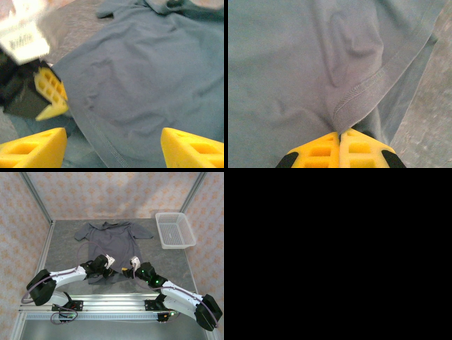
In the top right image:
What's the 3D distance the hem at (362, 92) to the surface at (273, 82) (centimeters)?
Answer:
~10.0 cm
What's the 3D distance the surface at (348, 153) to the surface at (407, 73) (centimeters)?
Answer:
~15.9 cm
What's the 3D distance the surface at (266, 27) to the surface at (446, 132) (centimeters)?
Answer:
~26.4 cm
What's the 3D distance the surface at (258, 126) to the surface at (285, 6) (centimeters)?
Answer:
~15.0 cm
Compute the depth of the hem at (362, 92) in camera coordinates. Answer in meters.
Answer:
Looks like 0.147 m.
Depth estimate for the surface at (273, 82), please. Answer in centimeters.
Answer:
Somewhere near 15.5 cm.
